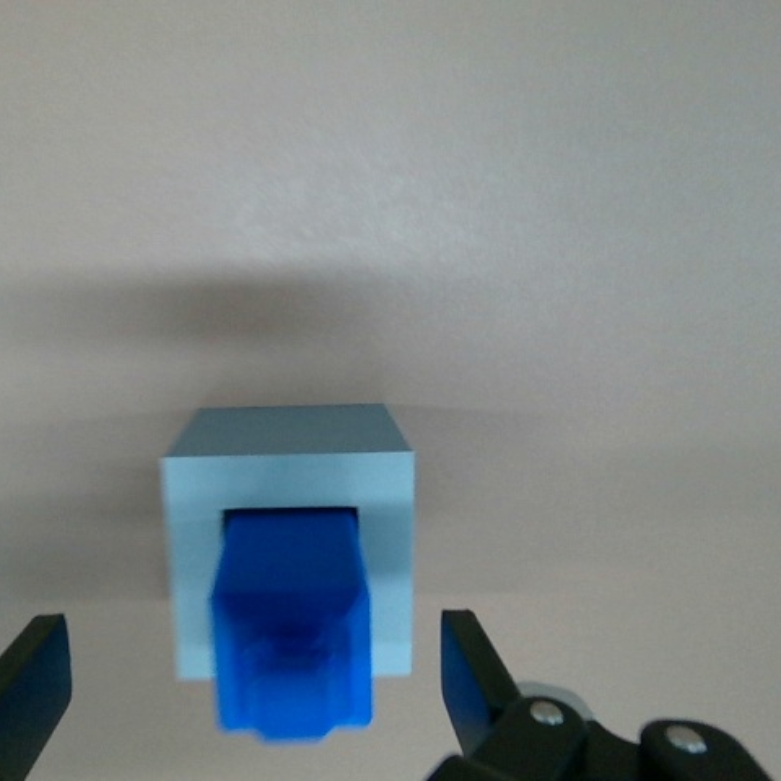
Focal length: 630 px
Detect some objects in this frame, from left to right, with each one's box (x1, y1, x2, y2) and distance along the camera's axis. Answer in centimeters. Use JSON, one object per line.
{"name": "light blue box", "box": [161, 405, 415, 680], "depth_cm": 22.3}
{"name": "blue plastic block", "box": [212, 509, 371, 740], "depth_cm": 17.3}

